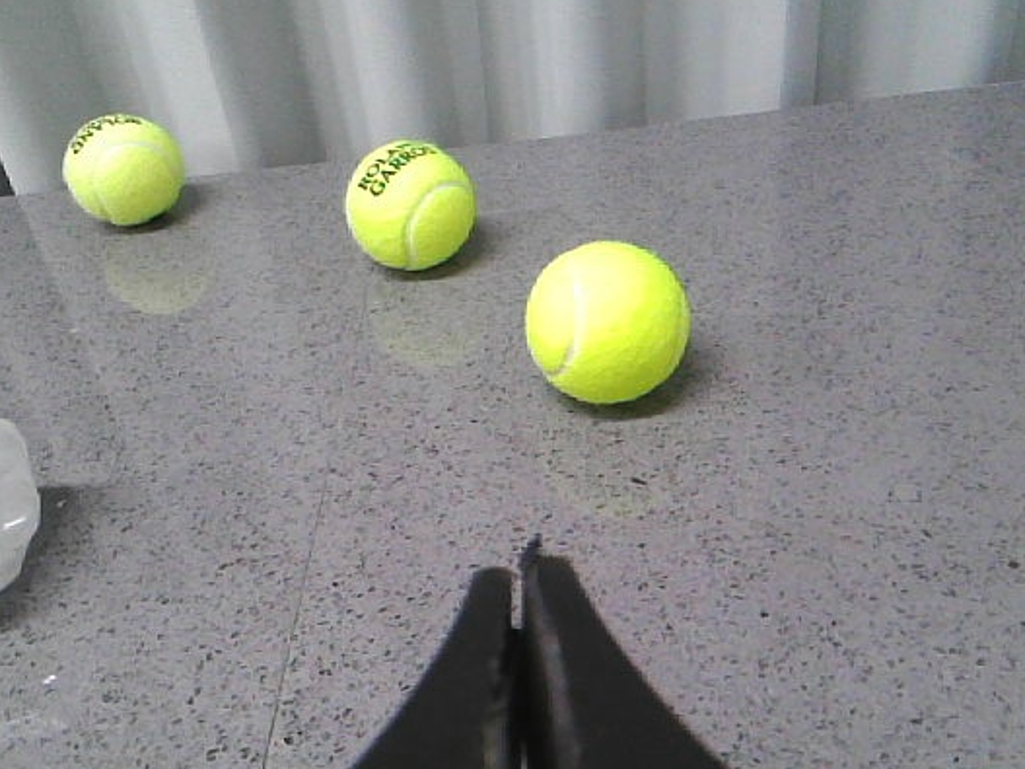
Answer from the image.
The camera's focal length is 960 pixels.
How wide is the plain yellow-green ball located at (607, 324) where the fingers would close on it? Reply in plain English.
6.6 cm, roughly.
